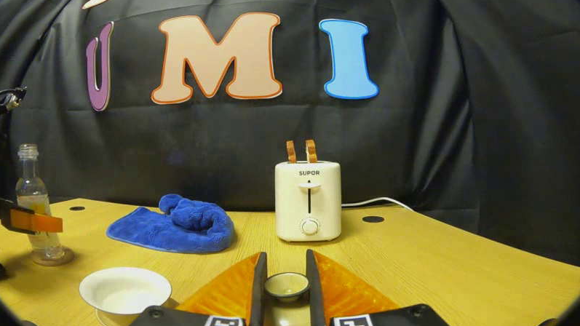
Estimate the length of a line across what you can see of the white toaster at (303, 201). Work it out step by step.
Real size ≈ 13.4 cm
Edge pixels: (275, 201), (340, 201)
Apparent size = 340 - 275 = 65 px
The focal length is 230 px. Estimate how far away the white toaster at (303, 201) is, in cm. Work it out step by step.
Depth = focal length × real size / apparent size = 230 × 13.4 / 65 = 47.4 cm
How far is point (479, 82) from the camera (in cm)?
50.0
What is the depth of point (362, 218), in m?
0.612
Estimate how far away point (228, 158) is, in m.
0.696
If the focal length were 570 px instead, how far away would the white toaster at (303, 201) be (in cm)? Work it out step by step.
Depth = focal length × real size / apparent size = 570 × 13.4 / 65 = 117.5 cm
